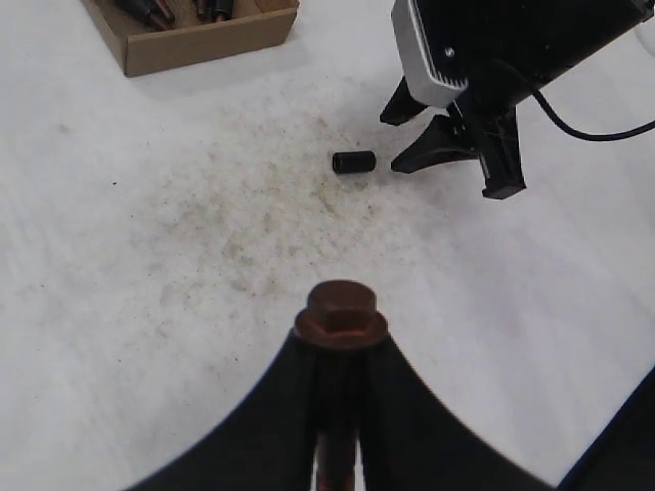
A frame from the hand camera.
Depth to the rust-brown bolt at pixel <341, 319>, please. Around 10 centimeters
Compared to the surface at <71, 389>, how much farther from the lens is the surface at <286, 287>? Around 7 centimeters
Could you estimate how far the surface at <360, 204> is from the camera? Around 42 centimeters
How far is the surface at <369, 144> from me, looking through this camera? Around 45 centimeters
